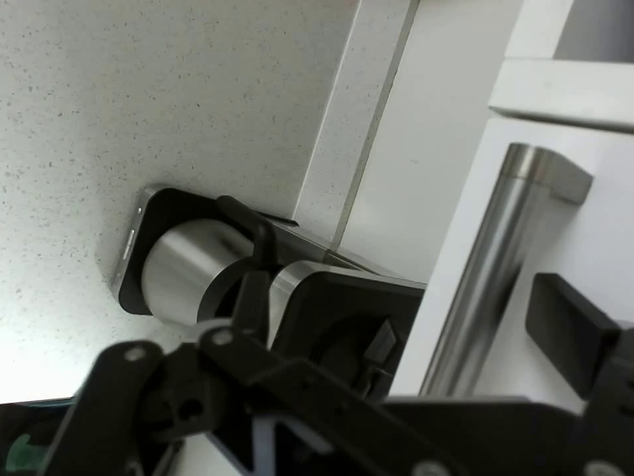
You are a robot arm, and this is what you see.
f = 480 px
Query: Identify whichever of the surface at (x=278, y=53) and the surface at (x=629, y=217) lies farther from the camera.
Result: surface at (x=278, y=53)
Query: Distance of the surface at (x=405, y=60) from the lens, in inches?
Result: 29.2
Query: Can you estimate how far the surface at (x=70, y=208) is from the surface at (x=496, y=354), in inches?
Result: 21.8
